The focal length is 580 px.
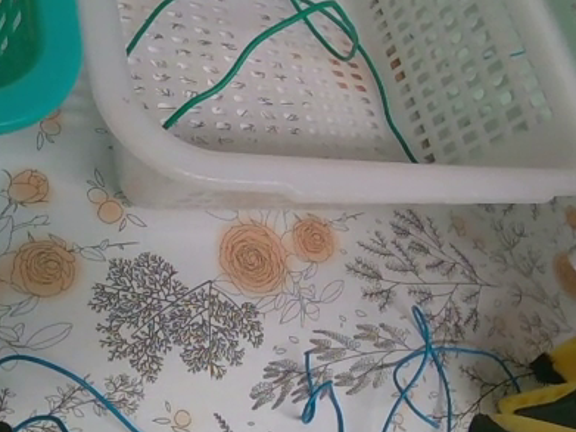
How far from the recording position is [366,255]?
34.1 cm

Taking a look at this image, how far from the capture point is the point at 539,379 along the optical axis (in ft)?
1.20

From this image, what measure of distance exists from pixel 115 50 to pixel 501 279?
303 mm

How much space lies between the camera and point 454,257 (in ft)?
1.24

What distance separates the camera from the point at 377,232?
353 millimetres

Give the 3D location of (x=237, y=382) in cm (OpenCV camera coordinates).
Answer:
(-2.4, 7.8, 26.7)

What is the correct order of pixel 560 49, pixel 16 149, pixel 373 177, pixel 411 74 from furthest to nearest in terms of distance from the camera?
1. pixel 411 74
2. pixel 560 49
3. pixel 16 149
4. pixel 373 177

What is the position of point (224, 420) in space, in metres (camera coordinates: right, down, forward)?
(-0.029, 0.093, 0.256)

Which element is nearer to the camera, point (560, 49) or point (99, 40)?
point (99, 40)

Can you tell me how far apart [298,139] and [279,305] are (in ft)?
0.34

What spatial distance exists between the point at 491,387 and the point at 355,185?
0.20 metres

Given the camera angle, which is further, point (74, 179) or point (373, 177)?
point (74, 179)

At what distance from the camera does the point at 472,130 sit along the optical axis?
352 millimetres

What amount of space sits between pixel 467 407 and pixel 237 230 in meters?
0.17

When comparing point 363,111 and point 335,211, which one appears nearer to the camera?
point 335,211

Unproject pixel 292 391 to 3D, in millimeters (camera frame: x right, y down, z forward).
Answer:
(2, 86, 279)

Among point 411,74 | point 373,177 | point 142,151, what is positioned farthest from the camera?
point 411,74

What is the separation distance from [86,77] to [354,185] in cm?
16.2

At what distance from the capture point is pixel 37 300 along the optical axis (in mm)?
236

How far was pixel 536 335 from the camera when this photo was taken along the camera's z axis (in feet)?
1.27

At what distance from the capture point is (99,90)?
0.17 metres

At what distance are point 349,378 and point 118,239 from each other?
0.452 ft

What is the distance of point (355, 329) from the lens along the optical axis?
31.4 centimetres
